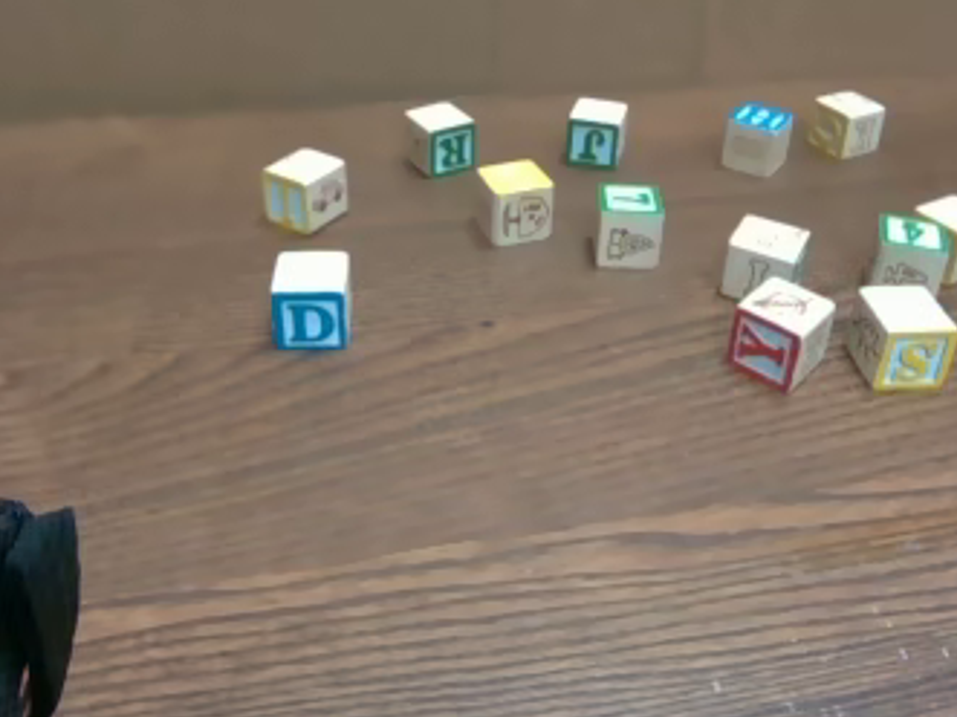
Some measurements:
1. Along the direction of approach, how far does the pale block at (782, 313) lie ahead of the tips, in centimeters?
24.8
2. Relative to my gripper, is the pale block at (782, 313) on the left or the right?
right
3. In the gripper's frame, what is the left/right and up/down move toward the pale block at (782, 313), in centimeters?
right: 10.9 and down: 12.3
